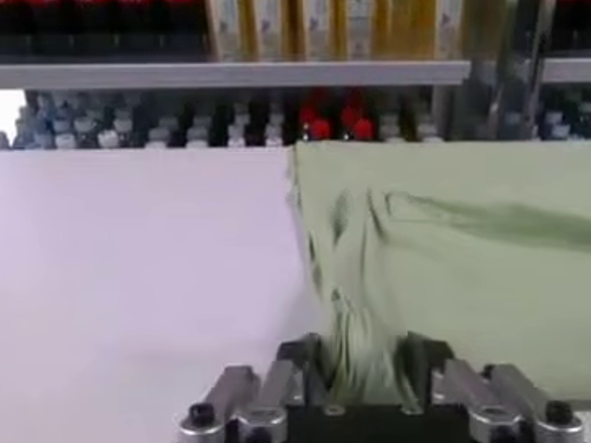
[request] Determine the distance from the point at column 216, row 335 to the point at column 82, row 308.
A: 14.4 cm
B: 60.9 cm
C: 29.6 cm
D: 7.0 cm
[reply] D
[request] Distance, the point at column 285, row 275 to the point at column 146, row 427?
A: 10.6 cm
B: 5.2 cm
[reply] A
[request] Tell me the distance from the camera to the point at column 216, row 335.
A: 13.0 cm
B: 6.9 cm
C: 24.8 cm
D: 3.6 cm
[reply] C
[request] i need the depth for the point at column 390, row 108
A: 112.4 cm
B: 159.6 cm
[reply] A
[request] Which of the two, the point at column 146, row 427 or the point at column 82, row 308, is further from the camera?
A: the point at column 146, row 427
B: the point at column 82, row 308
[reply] B
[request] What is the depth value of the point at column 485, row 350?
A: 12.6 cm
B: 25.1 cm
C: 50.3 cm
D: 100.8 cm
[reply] B
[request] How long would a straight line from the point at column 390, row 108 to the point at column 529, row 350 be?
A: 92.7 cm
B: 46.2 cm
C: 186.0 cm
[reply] A
